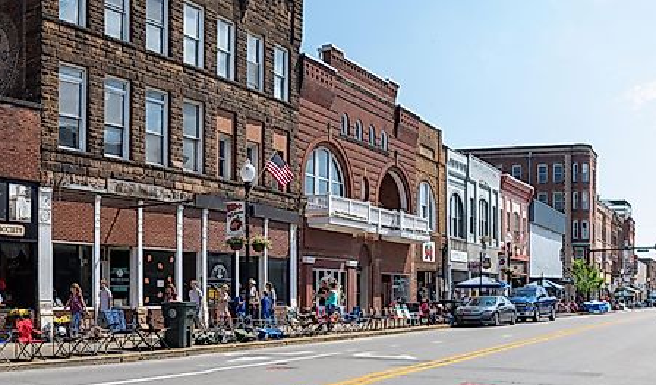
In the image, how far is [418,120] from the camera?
53.6 meters

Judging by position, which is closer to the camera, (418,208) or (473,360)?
(473,360)

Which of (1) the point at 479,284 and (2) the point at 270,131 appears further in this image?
(1) the point at 479,284

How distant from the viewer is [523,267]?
79180 millimetres

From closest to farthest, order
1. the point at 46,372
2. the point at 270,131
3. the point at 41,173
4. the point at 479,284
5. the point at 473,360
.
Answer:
the point at 46,372
the point at 473,360
the point at 41,173
the point at 270,131
the point at 479,284

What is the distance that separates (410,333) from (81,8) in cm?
1668

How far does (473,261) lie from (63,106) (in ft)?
127

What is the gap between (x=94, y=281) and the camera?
94.8 ft

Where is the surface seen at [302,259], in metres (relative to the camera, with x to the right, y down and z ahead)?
(-1.00, 2.63, 40.43)

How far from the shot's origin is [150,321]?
1158 inches

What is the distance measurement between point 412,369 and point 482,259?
30926 millimetres

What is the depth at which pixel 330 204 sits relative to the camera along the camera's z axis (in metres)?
41.0

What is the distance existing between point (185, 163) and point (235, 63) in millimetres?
4763

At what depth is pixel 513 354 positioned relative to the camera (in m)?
24.9

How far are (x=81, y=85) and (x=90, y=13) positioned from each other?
206 cm

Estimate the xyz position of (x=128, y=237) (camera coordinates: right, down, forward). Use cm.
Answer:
(-586, 133, 3042)

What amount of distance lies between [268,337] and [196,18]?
448 inches

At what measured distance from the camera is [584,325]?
148 feet

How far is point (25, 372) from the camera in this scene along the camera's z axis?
63.8ft

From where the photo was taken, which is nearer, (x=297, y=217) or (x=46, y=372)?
(x=46, y=372)

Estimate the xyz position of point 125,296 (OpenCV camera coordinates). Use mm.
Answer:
(-6005, 3077, 30758)

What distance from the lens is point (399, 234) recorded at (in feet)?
158

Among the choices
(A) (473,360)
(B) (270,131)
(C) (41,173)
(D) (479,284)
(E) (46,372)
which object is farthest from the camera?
(D) (479,284)
